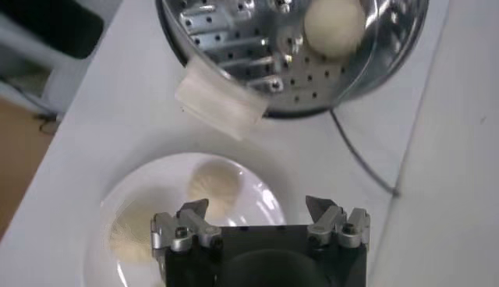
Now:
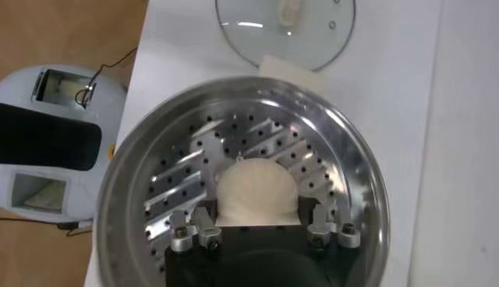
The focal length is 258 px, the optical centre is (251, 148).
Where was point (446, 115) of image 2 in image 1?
[457, 37]
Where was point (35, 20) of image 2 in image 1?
out of view
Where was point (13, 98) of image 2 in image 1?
out of view
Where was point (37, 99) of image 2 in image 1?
out of view
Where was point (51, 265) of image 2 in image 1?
[11, 165]
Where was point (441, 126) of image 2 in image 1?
[451, 47]
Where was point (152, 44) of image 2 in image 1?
out of view
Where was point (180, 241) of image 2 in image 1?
on the gripper
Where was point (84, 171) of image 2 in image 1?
[77, 60]
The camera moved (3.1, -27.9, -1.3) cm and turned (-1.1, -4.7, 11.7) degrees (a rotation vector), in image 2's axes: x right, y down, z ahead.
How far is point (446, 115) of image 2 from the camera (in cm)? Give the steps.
Same point in image 1: (457, 37)
Lens distortion: small
With the camera's turn undone = (457, 37) rotated by (1.1, 4.7, -11.7) degrees = (466, -22)
Shift in y = -22 − 115 = -137 px
Pixels from centre = -22 − 148 = -170 px
Depth = (focal length × move down − pixels from centre × move ahead) / shift = (258 × (-27.9) − (-170) × (-1.3)) / (-137) = (-7198.2 − 221) / (-137) = -7419.2 / (-137) = 54.2 cm
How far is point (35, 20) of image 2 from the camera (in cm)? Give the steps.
Same point in image 1: out of view, so can't triangulate
Depth by eye ≈ 115.8 cm
